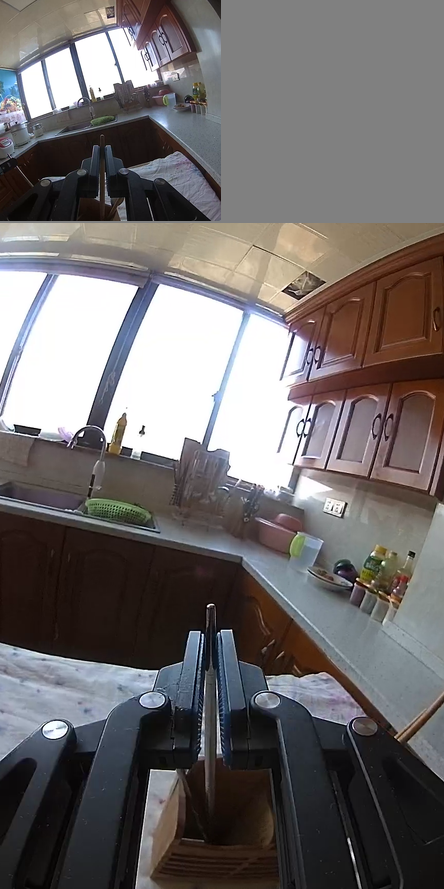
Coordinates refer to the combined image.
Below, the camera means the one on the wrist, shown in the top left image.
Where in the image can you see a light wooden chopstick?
(102, 178)

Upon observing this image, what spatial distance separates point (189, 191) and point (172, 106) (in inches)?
39.32

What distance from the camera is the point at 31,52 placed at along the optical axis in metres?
1.629

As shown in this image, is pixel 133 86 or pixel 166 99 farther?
pixel 133 86

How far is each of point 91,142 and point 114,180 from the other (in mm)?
1264

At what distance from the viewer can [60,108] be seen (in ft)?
6.644

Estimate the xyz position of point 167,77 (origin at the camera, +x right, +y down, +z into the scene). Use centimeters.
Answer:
(87.3, -51.4, 161.5)

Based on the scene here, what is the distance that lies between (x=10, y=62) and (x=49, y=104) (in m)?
1.229

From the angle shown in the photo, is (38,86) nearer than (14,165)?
No

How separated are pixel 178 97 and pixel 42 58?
2431mm

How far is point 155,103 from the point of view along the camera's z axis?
158.3cm

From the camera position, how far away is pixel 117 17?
1.424m

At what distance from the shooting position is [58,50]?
1.850m

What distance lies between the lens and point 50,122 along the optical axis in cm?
184.9

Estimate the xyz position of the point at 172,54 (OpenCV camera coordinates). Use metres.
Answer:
(0.518, -0.461, 0.803)

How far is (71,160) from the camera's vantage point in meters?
1.326

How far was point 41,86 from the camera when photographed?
77.82 inches

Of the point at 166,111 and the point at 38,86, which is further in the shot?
the point at 38,86
